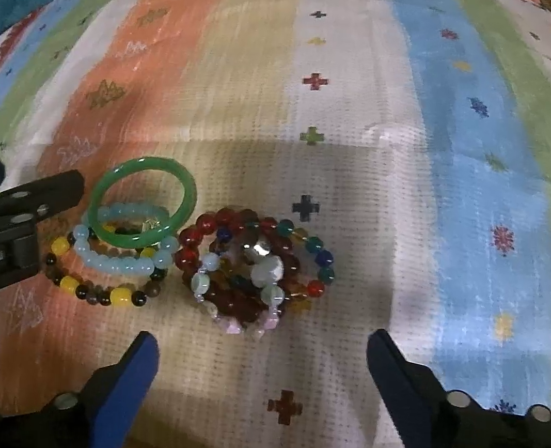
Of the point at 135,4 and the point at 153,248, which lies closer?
the point at 153,248

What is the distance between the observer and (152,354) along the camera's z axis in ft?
0.332

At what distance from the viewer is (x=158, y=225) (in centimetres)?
19.2

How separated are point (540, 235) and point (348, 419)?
0.612 feet

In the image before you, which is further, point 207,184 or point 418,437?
point 207,184

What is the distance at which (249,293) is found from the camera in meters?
0.171

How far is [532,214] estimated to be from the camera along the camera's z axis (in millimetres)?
179

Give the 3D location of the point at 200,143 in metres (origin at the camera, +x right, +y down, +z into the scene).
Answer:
(-0.053, -0.058, 0.217)

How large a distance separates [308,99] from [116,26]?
27.9 cm

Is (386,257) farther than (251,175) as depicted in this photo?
No

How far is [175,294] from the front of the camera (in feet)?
0.576

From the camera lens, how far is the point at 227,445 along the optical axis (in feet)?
0.458

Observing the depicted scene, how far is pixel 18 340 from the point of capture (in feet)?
0.519

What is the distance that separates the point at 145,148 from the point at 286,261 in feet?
0.446

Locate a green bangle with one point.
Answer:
[142, 209]

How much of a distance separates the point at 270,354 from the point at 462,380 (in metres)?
0.113

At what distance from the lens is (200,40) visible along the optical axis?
0.881ft

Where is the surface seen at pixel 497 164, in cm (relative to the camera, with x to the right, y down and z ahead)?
(16.7, -5.0, 19.5)
